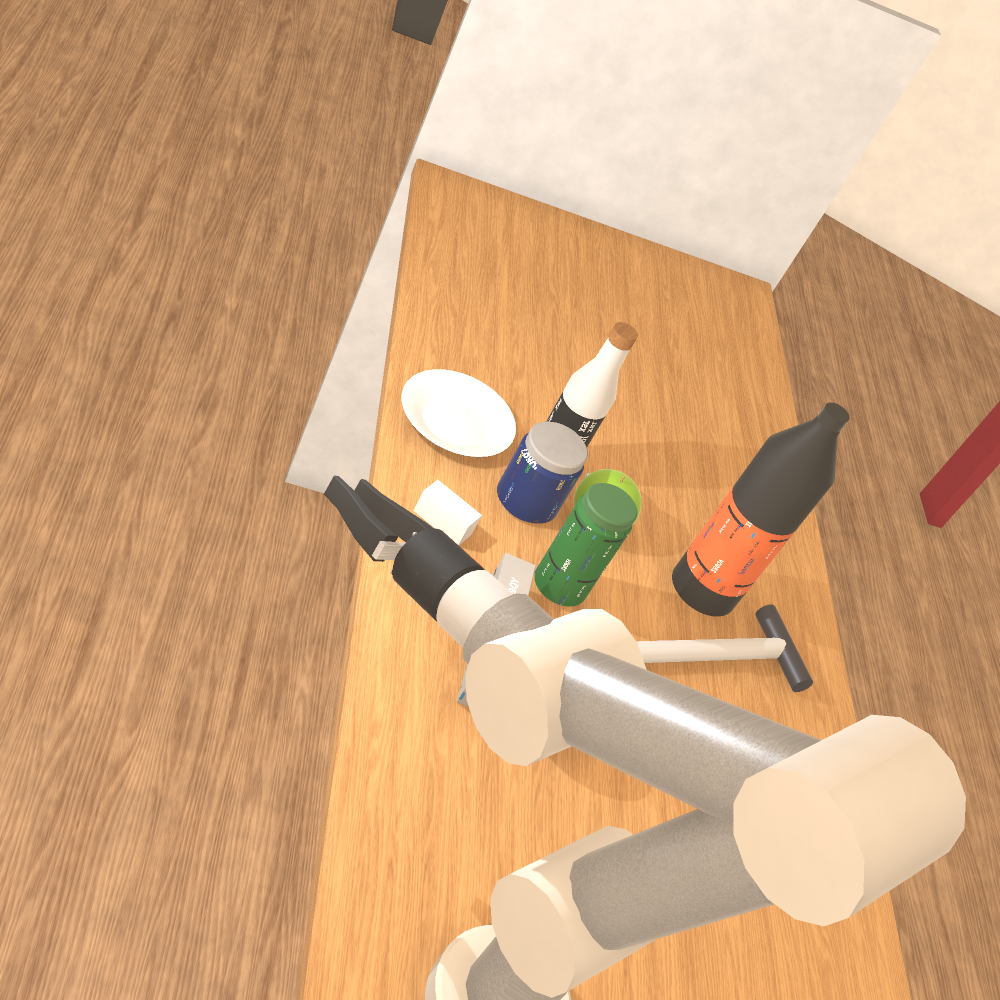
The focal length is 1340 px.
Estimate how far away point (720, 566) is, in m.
1.576
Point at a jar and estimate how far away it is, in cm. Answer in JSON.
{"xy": [542, 472], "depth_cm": 155.9}
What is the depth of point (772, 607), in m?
1.641
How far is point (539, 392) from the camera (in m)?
1.800
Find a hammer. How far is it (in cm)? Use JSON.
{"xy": [738, 649], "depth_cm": 157.4}
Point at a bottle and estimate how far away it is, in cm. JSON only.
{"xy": [760, 513], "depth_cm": 151.2}
